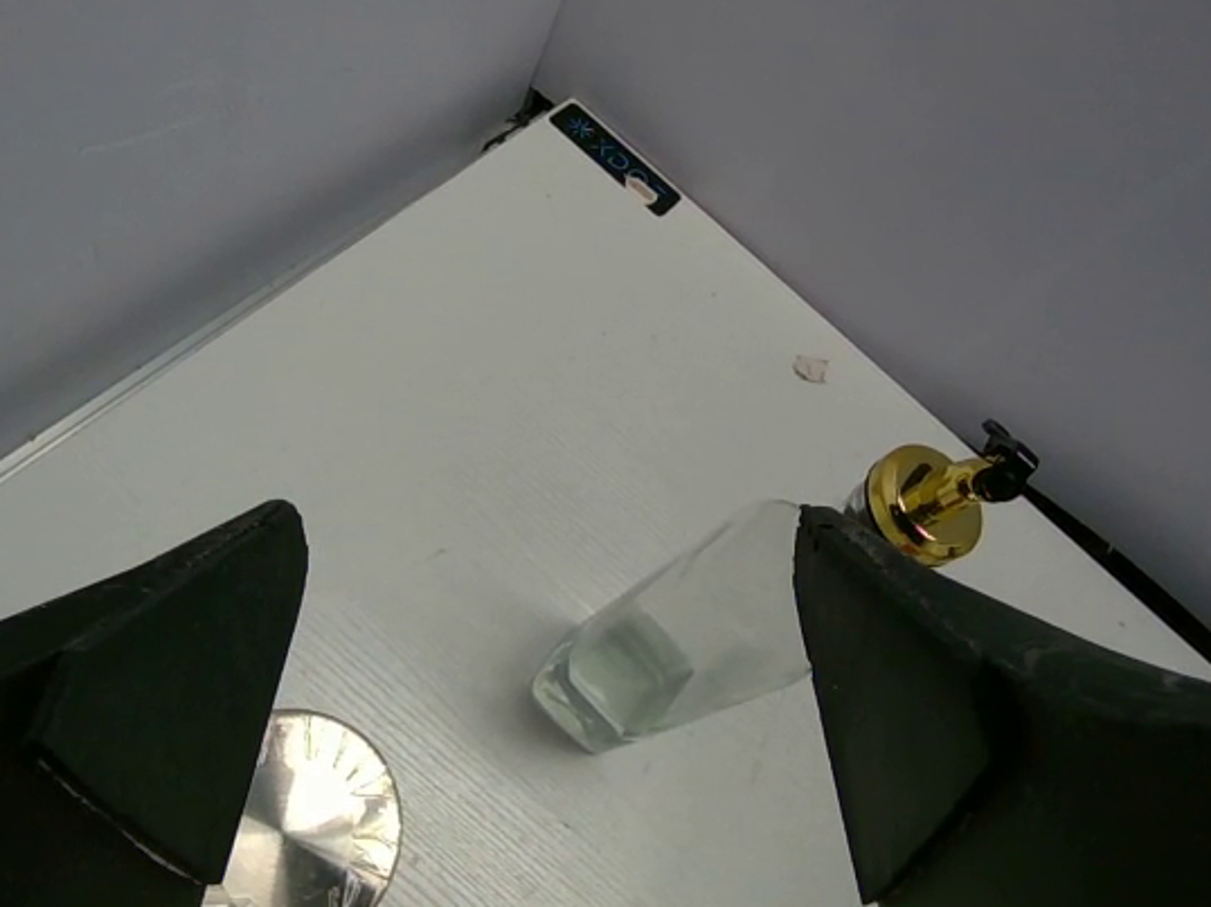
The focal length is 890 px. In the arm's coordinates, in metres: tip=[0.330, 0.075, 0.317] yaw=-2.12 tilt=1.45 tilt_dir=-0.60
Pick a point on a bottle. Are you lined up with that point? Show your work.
Bottle: pixel (701, 640)
Going straight down, the gripper lands at: (293, 794)
Error right in the image ≈ 0.118 m
Error up in the image ≈ 0.038 m
Image right, in the arm's axes = (cos(yaw), sin(yaw)) = (cos(-2.12), sin(-2.12)) = (-0.522, -0.853)
Image up, in the arm's axes = (-sin(yaw), cos(yaw)) = (0.853, -0.522)
Move = error right * image right + error up * image up = 0.118 * (-0.522, -0.853) + 0.038 * (0.853, -0.522) = (-0.029, -0.120) m
Goal = tip + move = (0.330, 0.075) + (-0.029, -0.120) = (0.301, -0.045) m
Length of the move = sqrt((-0.029)^2 + (-0.120)^2) = 0.123 m
Lined up (within 0.02 m)? 0.123 >= 0.02, so no
